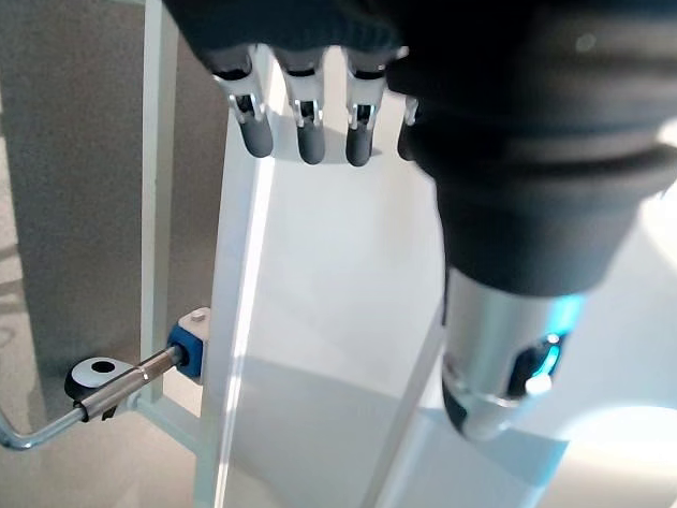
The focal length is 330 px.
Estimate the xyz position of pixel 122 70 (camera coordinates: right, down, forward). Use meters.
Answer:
(-0.340, -0.289, 0.555)

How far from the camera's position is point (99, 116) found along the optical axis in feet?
1.81

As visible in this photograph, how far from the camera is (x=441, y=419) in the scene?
193 millimetres

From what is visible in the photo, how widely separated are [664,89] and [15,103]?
660 mm

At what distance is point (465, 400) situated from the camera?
0.08 meters

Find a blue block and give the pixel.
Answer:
(191, 344)

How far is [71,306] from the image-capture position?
0.61 meters

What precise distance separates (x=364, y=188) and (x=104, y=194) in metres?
0.58

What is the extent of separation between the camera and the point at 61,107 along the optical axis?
0.51m

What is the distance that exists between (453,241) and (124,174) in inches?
27.08

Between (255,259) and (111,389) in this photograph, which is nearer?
(255,259)

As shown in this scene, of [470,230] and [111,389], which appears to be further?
[111,389]

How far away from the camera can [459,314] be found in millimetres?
74

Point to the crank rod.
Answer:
[116,383]

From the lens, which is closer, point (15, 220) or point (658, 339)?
point (658, 339)

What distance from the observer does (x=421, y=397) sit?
200 millimetres

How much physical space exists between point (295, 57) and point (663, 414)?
0.756 feet

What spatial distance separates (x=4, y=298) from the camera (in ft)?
1.73

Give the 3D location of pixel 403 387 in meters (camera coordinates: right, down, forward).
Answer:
(0.042, 0.085, 0.208)
